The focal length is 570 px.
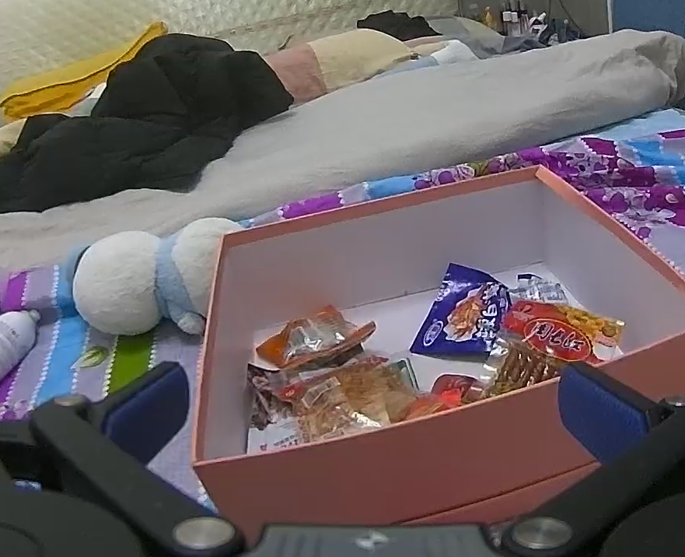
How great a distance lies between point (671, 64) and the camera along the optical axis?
100.0 cm

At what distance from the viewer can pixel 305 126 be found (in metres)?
1.024

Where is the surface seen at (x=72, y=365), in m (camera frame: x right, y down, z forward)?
(-0.313, 0.105, 0.615)

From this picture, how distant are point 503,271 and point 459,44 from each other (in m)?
0.892

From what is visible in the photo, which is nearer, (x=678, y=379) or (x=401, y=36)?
(x=678, y=379)

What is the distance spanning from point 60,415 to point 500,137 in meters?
0.866

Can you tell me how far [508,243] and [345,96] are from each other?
0.617 meters

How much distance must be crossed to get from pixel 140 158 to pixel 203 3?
1.200 meters

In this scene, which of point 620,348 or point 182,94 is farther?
point 182,94

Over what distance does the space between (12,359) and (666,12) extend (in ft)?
6.411

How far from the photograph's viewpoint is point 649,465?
6.8cm

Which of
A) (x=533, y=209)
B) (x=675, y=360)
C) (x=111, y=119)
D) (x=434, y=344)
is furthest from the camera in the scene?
(x=111, y=119)

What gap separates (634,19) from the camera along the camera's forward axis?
5.465 feet

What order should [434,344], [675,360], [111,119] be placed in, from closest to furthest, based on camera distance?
[675,360] → [434,344] → [111,119]

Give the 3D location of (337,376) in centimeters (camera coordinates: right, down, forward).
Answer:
(-0.5, 8.2, 48.1)

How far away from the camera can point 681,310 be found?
0.359 metres

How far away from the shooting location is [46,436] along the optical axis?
77mm

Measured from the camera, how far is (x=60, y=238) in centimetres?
80.3

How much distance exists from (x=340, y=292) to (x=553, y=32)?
1.815 meters

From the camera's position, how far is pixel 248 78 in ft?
3.433

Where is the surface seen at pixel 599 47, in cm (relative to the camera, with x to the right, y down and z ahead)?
(53.2, -47.5, 104.7)

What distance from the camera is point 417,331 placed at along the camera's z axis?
570 mm
